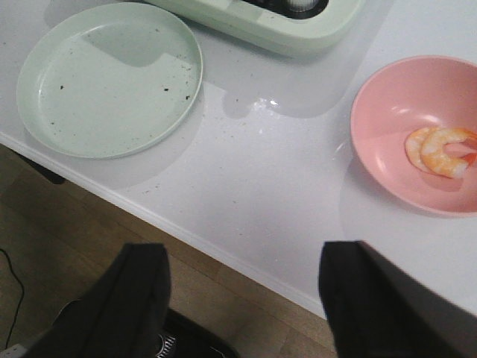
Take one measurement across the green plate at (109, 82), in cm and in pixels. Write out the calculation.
Actual span ≈ 18.2 cm
Edge pixels: (18, 80), (200, 80)
Apparent span = 200 − 18 = 182 px
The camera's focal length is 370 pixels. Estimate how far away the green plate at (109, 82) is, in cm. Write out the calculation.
Depth = focal length × actual span ÷ apparent span = 370 × 18.2 ÷ 182 = 37.0 cm
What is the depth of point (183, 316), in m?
1.018
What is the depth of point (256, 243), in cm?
31.0
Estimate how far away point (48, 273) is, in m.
1.153
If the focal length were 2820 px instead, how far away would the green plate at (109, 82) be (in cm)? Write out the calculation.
Depth = focal length × actual span ÷ apparent span = 2820 × 18.2 ÷ 182 = 282.0 cm
